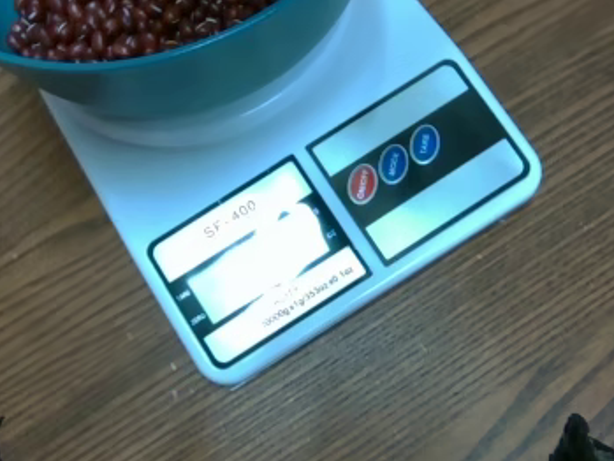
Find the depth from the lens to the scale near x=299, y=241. 8.5 inches
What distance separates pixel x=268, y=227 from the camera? 8.6 inches
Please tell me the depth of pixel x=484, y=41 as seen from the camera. 10.0 inches
